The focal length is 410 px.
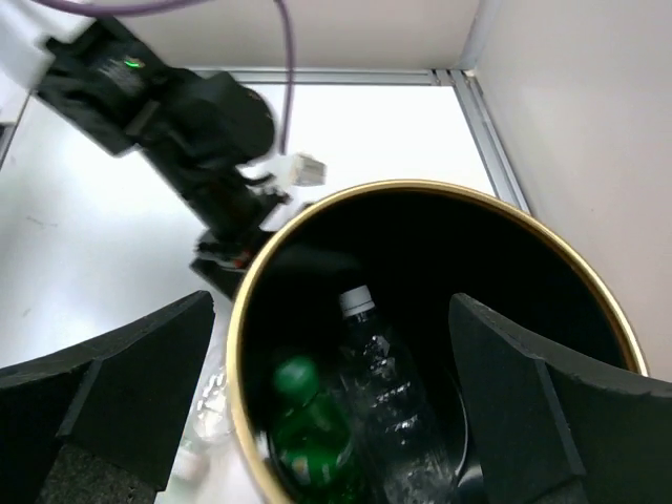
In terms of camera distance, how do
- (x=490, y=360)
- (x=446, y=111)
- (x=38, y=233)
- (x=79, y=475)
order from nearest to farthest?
(x=79, y=475)
(x=490, y=360)
(x=38, y=233)
(x=446, y=111)

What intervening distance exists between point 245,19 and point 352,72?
204mm

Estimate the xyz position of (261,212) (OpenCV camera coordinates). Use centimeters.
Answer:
(-7.9, -3.5, 39.3)

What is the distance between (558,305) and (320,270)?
16.3 cm

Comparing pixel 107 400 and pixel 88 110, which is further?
pixel 88 110

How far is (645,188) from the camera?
1.405ft

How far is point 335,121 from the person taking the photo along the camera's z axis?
2.184 feet

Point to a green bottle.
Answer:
[305, 420]

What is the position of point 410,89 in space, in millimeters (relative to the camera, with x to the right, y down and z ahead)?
(114, -282, 728)

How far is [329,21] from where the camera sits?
70.8 centimetres

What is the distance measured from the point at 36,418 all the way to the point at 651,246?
1.687ft

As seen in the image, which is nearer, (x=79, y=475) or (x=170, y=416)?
(x=79, y=475)

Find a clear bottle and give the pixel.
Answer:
(389, 405)

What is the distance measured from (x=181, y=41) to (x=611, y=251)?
0.733 meters

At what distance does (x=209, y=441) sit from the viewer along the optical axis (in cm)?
41.1

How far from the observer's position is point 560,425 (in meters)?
0.072

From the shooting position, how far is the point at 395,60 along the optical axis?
2.570 ft

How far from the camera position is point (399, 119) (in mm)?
685

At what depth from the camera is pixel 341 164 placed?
619 mm
